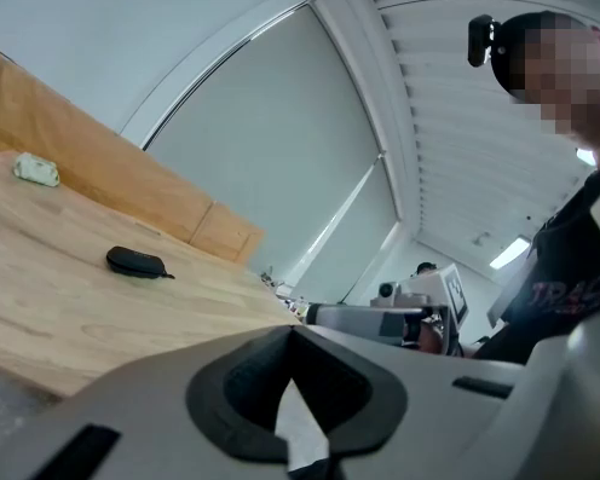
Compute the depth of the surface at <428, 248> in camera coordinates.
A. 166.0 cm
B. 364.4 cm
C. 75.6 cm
B
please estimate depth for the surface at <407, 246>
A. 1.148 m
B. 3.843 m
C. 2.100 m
B
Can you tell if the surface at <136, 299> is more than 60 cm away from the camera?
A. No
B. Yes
A
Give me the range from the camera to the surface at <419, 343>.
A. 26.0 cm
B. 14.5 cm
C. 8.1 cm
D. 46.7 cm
B
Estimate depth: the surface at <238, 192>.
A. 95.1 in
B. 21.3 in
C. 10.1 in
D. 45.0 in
D
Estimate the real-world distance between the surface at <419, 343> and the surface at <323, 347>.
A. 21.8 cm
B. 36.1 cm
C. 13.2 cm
C
